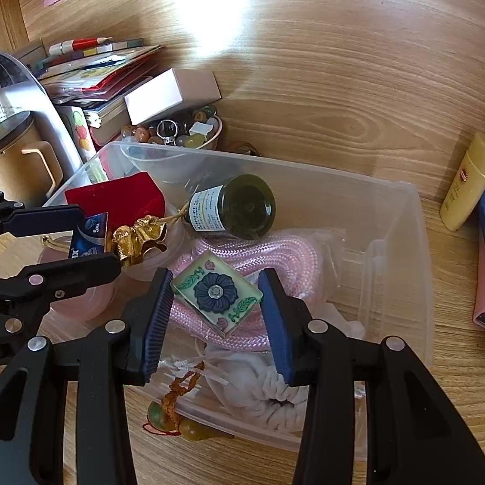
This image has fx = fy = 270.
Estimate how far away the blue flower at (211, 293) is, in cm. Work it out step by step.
Real span ≈ 1.8 cm
Edges: (196, 299), (235, 286)
Span in the image = √((235 − 196)² + (299 − 286)²) = 41 px
Distance = focal length × real span / span in the image = 270 × 1.8 / 41 = 11.9 cm
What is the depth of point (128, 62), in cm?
22.3
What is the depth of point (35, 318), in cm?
8.4
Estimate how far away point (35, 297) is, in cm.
9.2
